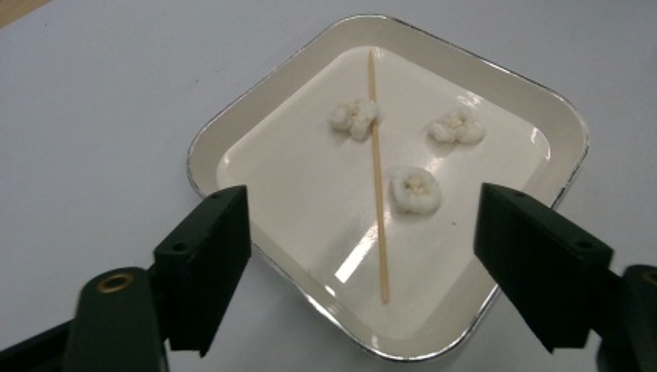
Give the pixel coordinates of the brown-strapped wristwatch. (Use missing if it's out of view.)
missing

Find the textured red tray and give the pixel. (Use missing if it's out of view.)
missing

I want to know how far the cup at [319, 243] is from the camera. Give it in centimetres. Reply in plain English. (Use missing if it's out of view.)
missing

